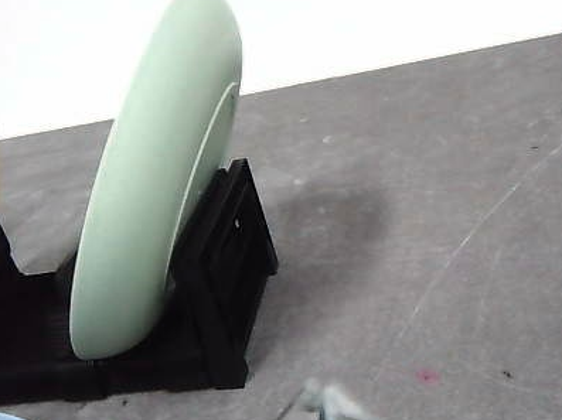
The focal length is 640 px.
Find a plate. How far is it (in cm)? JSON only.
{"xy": [164, 147], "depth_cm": 24.5}
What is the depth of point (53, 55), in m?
0.764
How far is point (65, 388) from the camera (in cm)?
34.5
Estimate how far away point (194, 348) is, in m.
0.321
